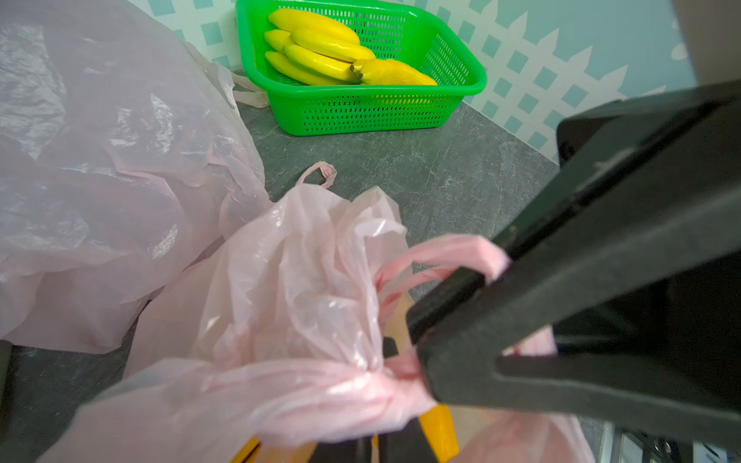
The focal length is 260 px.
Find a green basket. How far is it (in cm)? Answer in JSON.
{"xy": [400, 31], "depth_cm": 54.9}
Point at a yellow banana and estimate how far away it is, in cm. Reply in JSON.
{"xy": [322, 65], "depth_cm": 42.4}
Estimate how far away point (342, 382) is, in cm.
6.4
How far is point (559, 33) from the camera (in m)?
0.450
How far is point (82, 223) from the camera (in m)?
0.142
